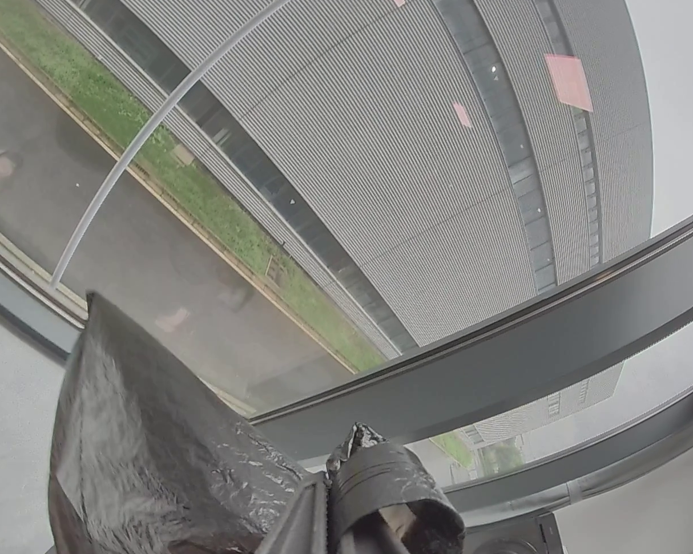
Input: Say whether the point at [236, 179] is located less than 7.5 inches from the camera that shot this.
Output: no
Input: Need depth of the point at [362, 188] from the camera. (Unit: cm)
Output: roughly 41.1 centimeters
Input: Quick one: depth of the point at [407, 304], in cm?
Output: roughly 55.1 centimeters
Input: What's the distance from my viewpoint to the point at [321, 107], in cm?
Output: roughly 34.1 centimeters
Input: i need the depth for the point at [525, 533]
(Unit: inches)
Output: roughly 47.9 inches
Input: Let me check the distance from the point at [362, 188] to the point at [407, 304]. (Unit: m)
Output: roughly 0.241 meters
